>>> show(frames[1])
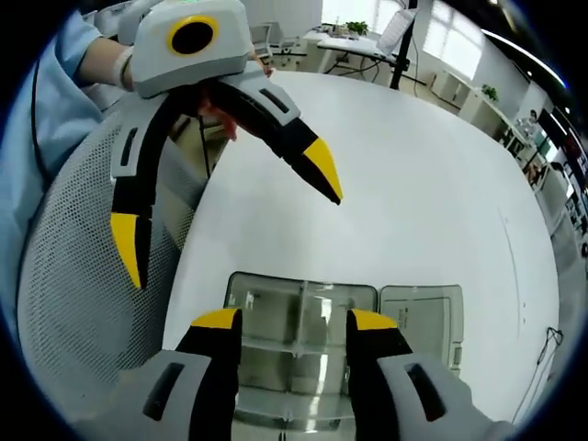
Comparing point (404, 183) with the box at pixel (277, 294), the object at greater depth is point (404, 183).
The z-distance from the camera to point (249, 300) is 7in.
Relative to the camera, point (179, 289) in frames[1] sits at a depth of 7in.
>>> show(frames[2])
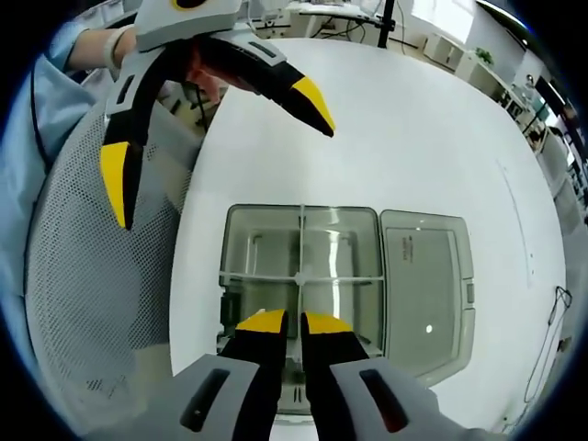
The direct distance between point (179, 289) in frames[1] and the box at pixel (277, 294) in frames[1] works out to 4in.
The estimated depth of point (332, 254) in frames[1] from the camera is 8in.
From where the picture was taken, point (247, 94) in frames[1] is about 4in away.
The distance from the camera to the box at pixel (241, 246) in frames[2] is 7in.
